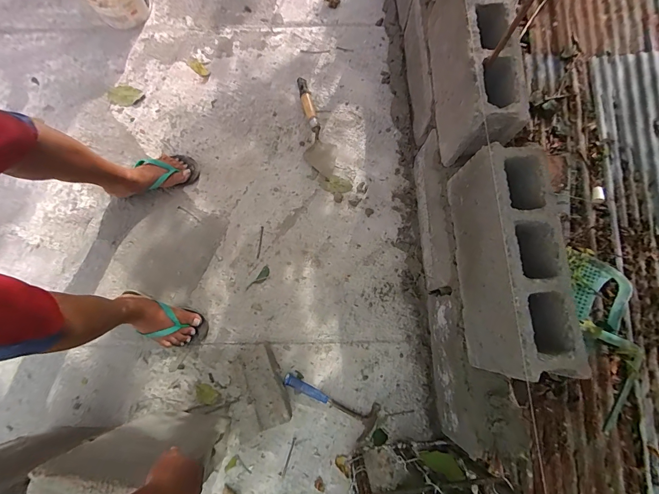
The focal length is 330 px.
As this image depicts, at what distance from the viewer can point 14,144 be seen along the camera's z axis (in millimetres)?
545

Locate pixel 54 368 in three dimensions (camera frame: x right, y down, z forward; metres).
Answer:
(-0.762, 0.337, 0.902)

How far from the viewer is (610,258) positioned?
2.252m

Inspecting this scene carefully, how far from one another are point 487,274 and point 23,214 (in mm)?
1313

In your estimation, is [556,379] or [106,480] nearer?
[106,480]

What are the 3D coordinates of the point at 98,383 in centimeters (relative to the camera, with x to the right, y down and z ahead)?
(-63.4, 37.6, 89.5)

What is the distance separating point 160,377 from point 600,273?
259.4cm

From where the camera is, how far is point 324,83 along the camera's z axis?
1102mm

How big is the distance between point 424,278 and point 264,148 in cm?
63.7

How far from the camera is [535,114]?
7.710ft

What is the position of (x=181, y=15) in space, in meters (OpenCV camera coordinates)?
(-0.546, -0.853, 1.197)

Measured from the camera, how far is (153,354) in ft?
2.980

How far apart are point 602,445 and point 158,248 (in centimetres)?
279.1

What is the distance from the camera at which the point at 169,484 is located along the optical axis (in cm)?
43.1

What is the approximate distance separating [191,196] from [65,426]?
70.1cm

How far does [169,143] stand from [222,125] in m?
0.180

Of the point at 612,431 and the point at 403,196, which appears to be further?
the point at 612,431

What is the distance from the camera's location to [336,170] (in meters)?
1.027

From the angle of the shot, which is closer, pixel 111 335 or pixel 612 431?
pixel 111 335

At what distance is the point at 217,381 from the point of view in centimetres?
89.6

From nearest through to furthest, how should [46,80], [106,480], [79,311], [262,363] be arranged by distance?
[106,480] → [79,311] → [262,363] → [46,80]

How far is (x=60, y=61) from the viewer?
1141 mm

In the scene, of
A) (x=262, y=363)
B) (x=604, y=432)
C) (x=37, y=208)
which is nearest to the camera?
(x=262, y=363)
